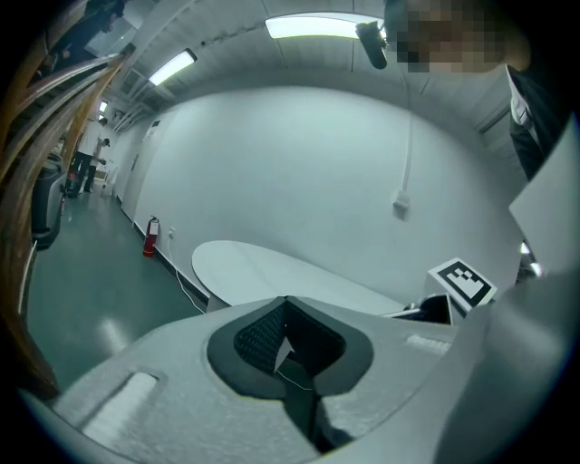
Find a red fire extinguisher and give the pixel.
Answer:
(149, 236)

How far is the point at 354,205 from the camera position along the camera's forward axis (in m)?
0.810

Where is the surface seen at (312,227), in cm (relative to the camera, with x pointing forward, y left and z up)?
(86.1, -14.7, 1.3)

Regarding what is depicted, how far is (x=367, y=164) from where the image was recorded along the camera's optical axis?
0.802 m

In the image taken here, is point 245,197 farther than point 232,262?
Yes

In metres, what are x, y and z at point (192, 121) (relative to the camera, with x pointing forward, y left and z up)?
(1.277, 1.259, 1.415)

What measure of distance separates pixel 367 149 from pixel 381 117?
397 mm

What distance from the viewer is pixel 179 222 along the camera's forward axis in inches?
45.56

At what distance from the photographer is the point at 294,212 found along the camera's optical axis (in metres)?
0.892

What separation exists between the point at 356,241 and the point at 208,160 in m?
1.429

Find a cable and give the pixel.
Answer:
(186, 293)

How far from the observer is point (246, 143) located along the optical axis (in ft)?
3.366

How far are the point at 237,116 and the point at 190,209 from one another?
103.6cm

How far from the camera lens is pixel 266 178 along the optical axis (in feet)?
3.128

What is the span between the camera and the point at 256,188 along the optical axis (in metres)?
0.970

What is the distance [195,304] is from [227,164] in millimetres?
1241

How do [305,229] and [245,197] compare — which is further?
[245,197]

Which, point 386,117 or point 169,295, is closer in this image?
point 386,117

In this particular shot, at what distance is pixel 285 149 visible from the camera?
937 mm
